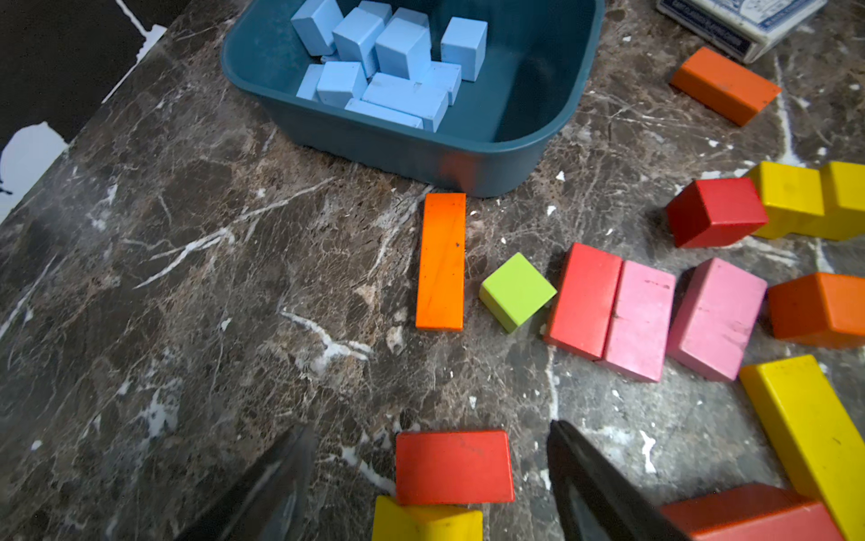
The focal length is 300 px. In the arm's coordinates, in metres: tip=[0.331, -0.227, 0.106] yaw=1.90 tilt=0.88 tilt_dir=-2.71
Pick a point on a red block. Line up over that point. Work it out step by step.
Red block: pixel (455, 465)
Where the gripper would land: (444, 418)
Offset right in the image ≈ 0.006 m
Offset up in the image ≈ -0.020 m
Image right, in the arm's axes = (cos(yaw), sin(yaw)) = (cos(1.90), sin(1.90)) = (-0.323, 0.946)
Image up, in the arm's axes = (-sin(yaw), cos(yaw)) = (-0.946, -0.323)
Move = offset right × image right + offset up × image up = 0.006 × (-0.323, 0.946) + (-0.020) × (-0.946, -0.323) = (0.017, 0.012) m
Target = tip + move = (0.331, -0.227) + (0.017, 0.012) = (0.348, -0.215) m
Distance to move = √(0.017² + 0.012²) = 0.021 m
Lined up already (within 0.02 m)? 0.021 ≥ 0.02, so no
